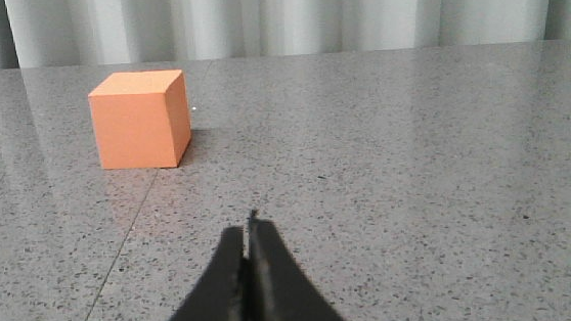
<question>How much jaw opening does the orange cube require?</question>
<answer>About 0.081 m.</answer>
